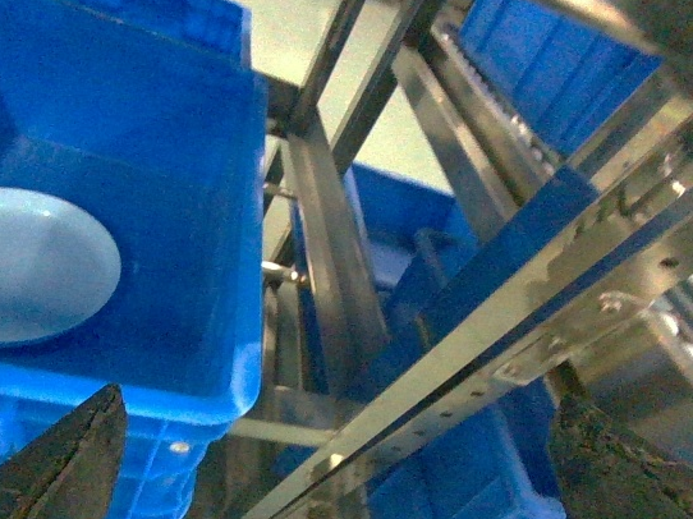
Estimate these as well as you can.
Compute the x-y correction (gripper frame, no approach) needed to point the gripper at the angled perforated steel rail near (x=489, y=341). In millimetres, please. right: 126 millimetres, down: 142 millimetres
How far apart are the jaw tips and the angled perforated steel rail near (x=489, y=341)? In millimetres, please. 289 millimetres
